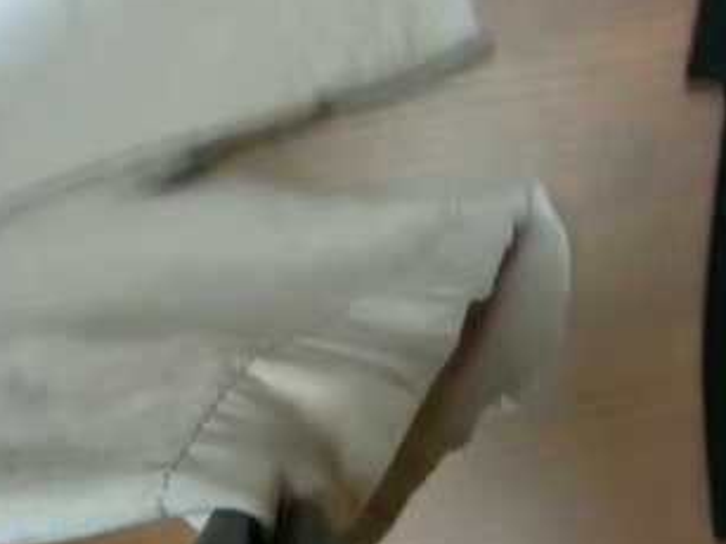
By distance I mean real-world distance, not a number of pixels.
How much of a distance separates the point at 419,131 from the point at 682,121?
0.116m

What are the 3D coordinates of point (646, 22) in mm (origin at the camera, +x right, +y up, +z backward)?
(126, 112, -360)

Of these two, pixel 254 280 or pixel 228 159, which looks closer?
pixel 254 280

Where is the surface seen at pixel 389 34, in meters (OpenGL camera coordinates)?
(0.011, 0.113, -0.367)

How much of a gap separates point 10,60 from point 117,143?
0.076 meters

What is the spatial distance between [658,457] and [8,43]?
1.246 ft

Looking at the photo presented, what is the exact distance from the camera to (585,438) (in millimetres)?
371

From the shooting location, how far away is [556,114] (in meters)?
0.368

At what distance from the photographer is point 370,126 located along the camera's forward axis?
1.248 feet

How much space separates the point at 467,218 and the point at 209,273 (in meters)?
0.125

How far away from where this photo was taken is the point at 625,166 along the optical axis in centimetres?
36.4

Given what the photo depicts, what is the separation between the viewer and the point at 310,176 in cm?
38.4

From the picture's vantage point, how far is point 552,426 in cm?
37.3

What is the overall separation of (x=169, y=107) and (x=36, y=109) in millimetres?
74

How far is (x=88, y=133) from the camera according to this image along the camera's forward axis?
38.0cm

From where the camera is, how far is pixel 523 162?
0.371 meters

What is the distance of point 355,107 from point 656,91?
0.446 feet

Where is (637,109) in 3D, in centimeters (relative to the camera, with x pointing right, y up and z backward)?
(12.2, 7.3, -36.2)

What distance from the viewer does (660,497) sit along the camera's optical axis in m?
0.367
